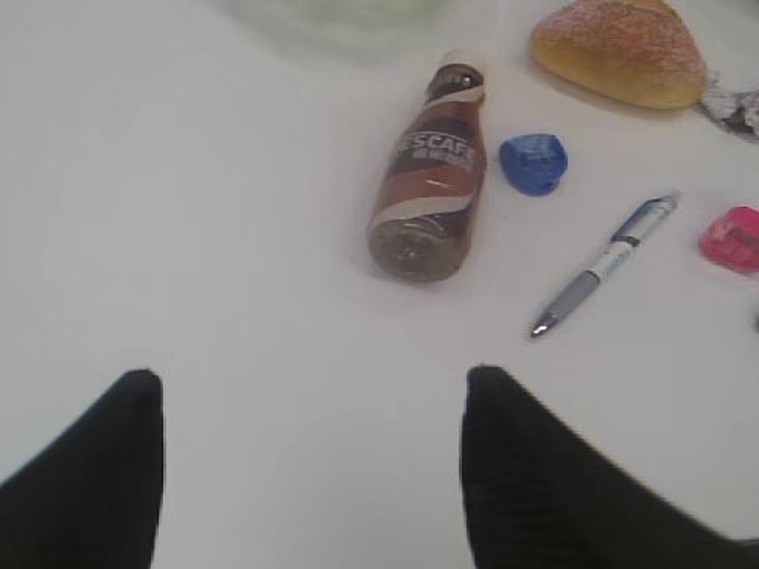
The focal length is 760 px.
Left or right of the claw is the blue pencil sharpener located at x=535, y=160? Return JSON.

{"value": "right"}

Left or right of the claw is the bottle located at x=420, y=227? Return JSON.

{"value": "right"}

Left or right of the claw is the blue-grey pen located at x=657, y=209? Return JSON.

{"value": "right"}

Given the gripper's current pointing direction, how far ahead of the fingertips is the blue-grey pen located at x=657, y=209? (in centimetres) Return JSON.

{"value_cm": 34.6}

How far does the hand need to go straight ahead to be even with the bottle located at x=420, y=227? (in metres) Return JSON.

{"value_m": 0.277}

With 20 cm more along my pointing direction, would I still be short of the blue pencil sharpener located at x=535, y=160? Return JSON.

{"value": true}

